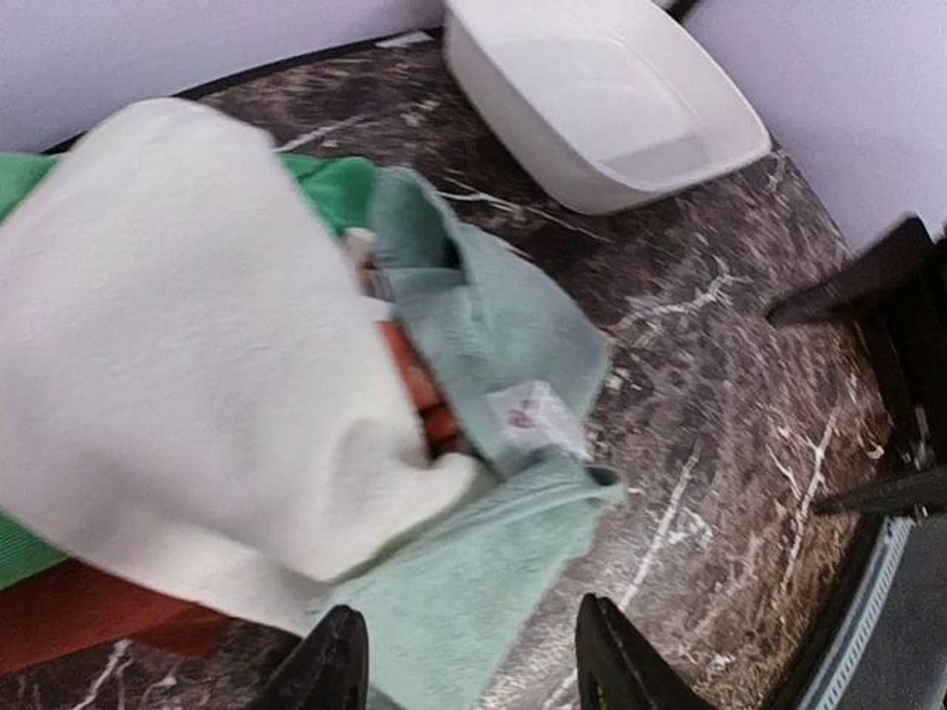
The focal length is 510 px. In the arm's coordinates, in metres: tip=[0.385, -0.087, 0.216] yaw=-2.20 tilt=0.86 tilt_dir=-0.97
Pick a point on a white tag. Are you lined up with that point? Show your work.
White tag: at (537, 420)
Spot straight below the gripper: (386, 593)
Offset right in the image ≈ 0.057 m
Offset up in the image ≈ 0.066 m
Image right, in the arm's axes = (cos(yaw), sin(yaw)) = (cos(-2.20), sin(-2.20)) = (-0.589, -0.808)
Image up, in the arm's axes = (-sin(yaw), cos(yaw)) = (0.808, -0.589)
Move = offset right × image right + offset up × image up = 0.057 × (-0.589, -0.808) + 0.066 × (0.808, -0.589) = (0.020, -0.085) m
Target = tip + move = (0.385, -0.087) + (0.020, -0.085) = (0.405, -0.172) m
Distance to move = √(0.020² + (-0.085)²) = 0.087 m
Lined up (within 0.02 m)? 0.087 ≥ 0.02, so no
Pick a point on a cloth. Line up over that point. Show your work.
Cloth: at (212, 440)
Spot straight below the gripper: (386, 593)
Offset right in the image ≈ -0.063 m
Offset up in the image ≈ 0.048 m
Image right, in the arm's axes = (cos(yaw), sin(yaw)) = (cos(-2.20), sin(-2.20)) = (-0.589, -0.808)
Image up, in the arm's axes = (-sin(yaw), cos(yaw)) = (0.808, -0.589)
Move = offset right × image right + offset up × image up = -0.063 × (-0.589, -0.808) + 0.048 × (0.808, -0.589) = (0.076, 0.023) m
Target = tip + move = (0.385, -0.087) + (0.076, 0.023) = (0.461, -0.064) m
Distance to move = √(0.076² + 0.023²) = 0.079 m
Lined up before the move (within 0.02 m)? 0.079 ≥ 0.02, so no
